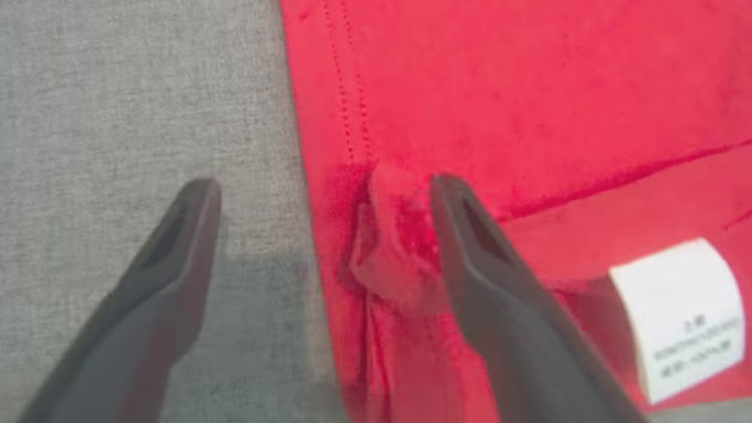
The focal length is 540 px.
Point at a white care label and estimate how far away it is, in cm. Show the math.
Position in the image: (679, 295)
Edge pixels: (661, 251), (704, 380)
Size in the image = sqrt((704 - 661)**2 + (380 - 251)**2) = 136 px
Real size ~ 2.9 cm
Distance from the camera = focal length * real size / size in the image = 540 * 2.9 / 136 = 11.5 cm
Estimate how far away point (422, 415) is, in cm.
12.7
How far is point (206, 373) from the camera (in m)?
0.134
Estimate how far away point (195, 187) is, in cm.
9.9
